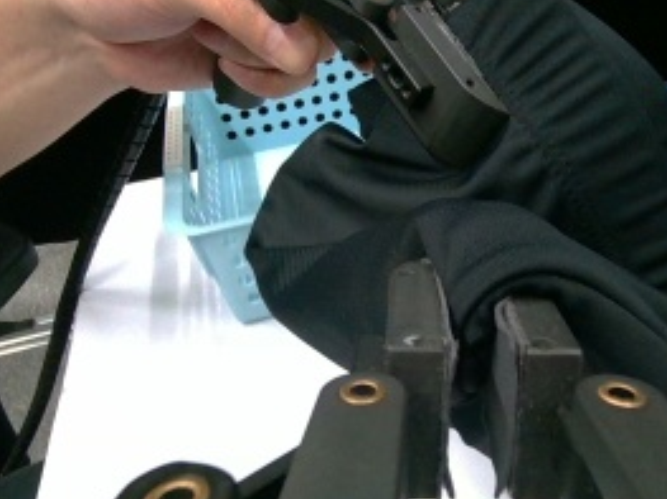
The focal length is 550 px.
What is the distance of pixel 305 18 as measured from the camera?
16.6 centimetres

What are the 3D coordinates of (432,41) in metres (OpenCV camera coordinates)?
(0.026, -0.054, 0.142)

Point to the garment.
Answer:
[653, 188]

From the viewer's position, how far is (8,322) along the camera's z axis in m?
1.337

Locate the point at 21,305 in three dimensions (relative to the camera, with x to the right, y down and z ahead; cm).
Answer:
(-72.6, 13.3, 139.5)

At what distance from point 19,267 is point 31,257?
0.014m

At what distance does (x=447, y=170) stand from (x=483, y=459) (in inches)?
6.55

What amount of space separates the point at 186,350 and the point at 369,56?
24.0 centimetres

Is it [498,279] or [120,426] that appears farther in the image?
[120,426]

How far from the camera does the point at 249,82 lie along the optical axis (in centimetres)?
23.0

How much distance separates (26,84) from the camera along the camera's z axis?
26.3cm

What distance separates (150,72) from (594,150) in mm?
196

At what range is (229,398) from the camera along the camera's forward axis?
12.21 inches

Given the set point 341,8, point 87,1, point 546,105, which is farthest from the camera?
point 87,1

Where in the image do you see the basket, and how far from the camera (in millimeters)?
(229, 188), 449 millimeters

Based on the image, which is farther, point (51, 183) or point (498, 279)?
point (51, 183)

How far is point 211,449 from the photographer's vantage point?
11.34 inches

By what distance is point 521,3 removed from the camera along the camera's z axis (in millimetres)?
126

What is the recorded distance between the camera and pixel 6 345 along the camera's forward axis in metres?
1.299
